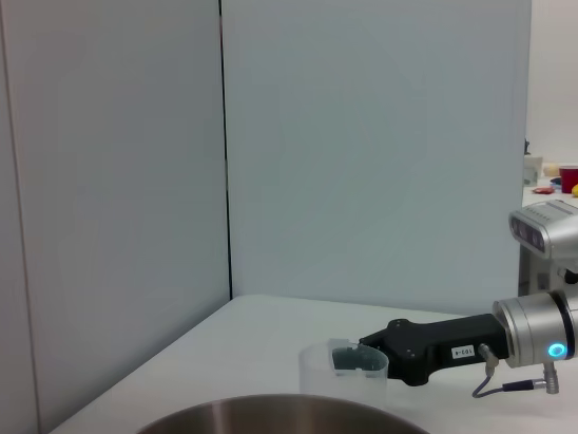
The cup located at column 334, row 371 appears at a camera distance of 52.5 centimeters.
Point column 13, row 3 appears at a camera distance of 52.1 centimeters.
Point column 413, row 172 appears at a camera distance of 84.3 centimeters.
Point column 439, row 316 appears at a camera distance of 85.9 centimeters.
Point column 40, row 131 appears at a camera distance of 56.0 centimeters.
